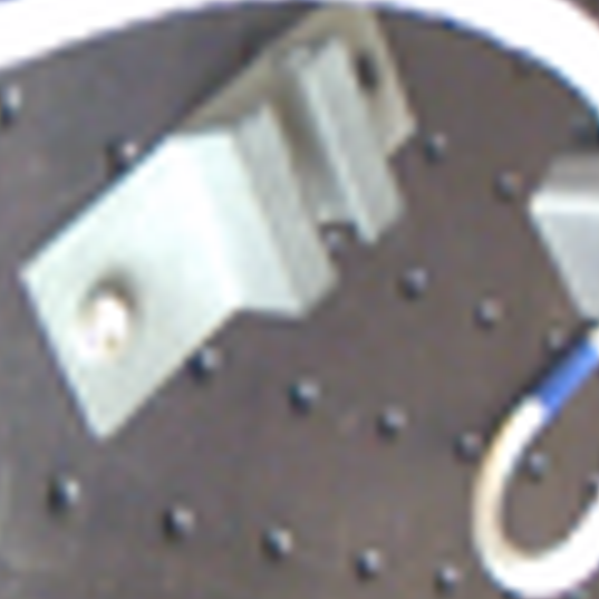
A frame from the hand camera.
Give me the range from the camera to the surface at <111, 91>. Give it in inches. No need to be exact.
Approximately 8 in.
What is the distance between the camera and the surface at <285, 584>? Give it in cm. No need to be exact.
Approximately 22 cm.
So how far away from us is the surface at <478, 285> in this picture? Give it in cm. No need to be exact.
Approximately 25 cm.
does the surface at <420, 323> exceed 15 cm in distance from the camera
Yes.
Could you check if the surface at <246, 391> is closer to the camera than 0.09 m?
No.
